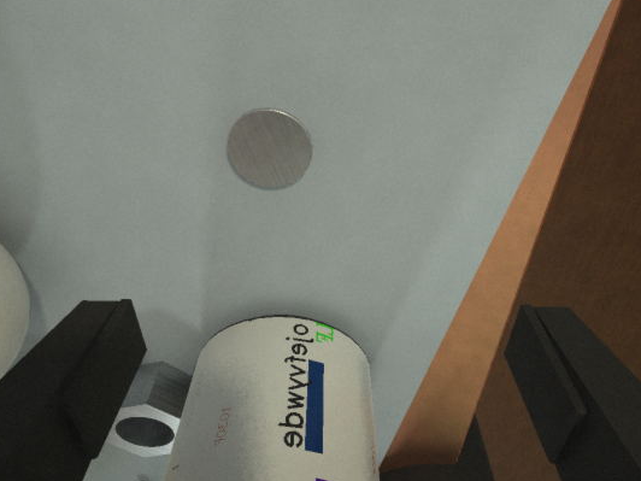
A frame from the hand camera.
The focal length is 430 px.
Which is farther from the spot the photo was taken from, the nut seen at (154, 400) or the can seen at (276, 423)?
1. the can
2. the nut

2

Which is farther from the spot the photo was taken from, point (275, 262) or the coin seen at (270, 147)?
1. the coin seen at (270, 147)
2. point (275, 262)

2

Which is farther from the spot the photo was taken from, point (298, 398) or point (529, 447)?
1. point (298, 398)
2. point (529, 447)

2

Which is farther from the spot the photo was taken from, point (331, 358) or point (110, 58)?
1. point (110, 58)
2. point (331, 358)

2

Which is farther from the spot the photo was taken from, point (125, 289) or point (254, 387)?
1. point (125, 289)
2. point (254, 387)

1

